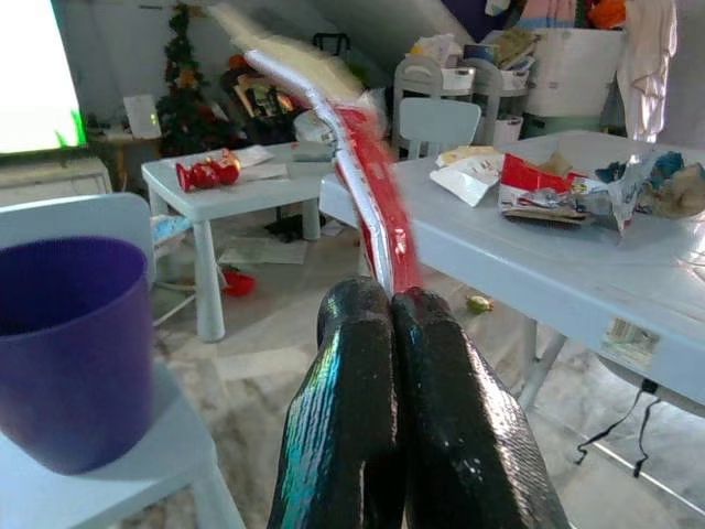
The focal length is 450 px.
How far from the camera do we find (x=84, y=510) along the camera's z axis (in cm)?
65.2

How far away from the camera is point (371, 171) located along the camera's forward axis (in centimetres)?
12.6

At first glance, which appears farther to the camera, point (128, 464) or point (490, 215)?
point (128, 464)

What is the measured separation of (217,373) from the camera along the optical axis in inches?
50.75

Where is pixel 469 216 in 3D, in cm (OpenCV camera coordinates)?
(12.4, -4.7, 47.7)

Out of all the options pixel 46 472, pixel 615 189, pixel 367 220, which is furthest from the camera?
pixel 46 472

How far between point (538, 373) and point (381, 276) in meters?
1.154

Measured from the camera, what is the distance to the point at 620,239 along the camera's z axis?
43.3 centimetres

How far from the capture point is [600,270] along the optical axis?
0.373 meters

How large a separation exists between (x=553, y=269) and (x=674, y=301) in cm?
8.8

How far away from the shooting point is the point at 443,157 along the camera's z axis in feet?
1.907

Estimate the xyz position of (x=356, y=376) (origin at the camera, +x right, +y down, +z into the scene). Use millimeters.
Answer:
(0, 16, 62)

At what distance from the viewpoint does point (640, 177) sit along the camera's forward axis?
1.475ft

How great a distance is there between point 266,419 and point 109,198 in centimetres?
65.9

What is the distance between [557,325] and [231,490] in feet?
2.866

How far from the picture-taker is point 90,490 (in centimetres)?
68.0

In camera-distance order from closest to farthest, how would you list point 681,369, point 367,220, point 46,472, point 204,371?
1. point 367,220
2. point 681,369
3. point 46,472
4. point 204,371

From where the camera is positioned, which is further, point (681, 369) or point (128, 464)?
point (128, 464)

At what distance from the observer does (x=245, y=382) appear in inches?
49.65

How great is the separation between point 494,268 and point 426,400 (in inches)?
14.26

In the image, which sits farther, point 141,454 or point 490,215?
point 141,454

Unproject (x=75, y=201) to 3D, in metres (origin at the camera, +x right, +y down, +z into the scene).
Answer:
(-0.492, -0.104, 0.787)

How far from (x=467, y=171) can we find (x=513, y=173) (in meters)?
0.053
